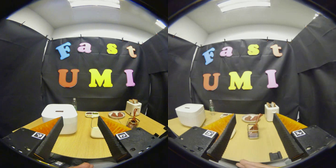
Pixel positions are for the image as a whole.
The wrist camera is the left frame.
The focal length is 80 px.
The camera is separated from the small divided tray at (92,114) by 30 inches.
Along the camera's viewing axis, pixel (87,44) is 42 inches out.
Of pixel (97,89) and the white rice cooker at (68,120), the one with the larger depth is pixel (97,89).
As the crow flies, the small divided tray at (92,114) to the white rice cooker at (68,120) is 18 inches.
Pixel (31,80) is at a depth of 33 inches.
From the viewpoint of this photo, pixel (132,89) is 37 inches away.
